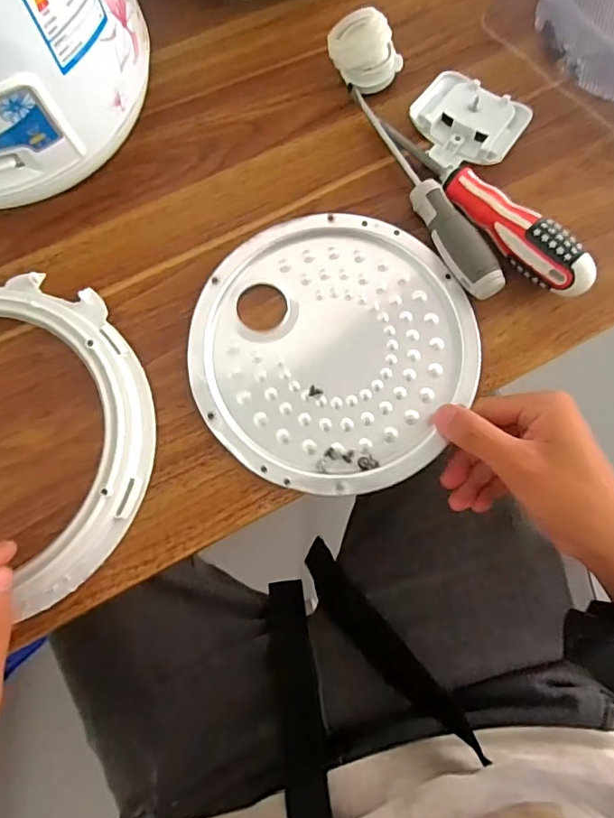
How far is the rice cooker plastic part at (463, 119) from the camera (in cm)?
38.7
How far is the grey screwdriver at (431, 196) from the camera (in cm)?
36.6
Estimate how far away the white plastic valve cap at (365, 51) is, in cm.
38.4
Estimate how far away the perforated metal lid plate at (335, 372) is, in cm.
34.5
